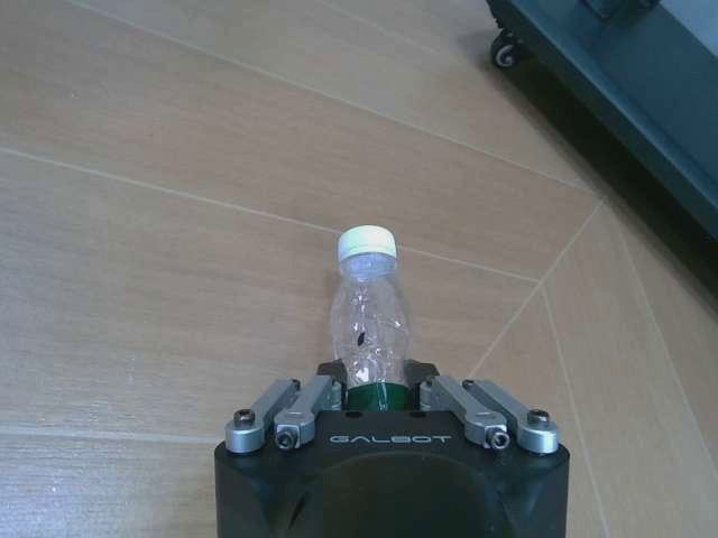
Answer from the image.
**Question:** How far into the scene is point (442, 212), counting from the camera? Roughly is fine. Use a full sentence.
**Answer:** The z-distance from the camera to point (442, 212) is 369mm.

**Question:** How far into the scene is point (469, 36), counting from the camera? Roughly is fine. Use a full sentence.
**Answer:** The z-distance from the camera to point (469, 36) is 556mm.

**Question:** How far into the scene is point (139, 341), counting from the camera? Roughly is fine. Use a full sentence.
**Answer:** The z-distance from the camera to point (139, 341) is 223mm.

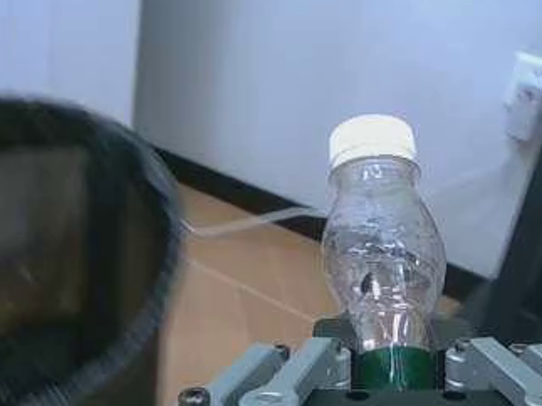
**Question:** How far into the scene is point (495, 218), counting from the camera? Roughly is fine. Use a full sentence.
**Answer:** The z-distance from the camera to point (495, 218) is 1054mm.

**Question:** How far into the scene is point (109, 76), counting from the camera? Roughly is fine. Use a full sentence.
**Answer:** The z-distance from the camera to point (109, 76) is 1038mm.

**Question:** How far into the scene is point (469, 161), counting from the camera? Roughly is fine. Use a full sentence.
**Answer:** The z-distance from the camera to point (469, 161) is 1054mm.

